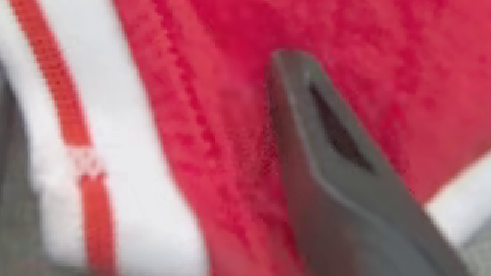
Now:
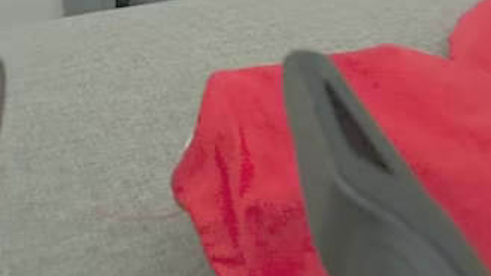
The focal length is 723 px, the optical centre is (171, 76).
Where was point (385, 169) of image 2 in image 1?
on the gripper
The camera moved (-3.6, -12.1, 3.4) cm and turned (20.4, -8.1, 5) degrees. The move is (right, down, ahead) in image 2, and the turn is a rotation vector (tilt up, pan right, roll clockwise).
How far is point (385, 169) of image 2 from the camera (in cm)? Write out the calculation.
Same point in image 1: it moves with the camera, so can't triangulate
Estimated depth ≈ 8.3 cm
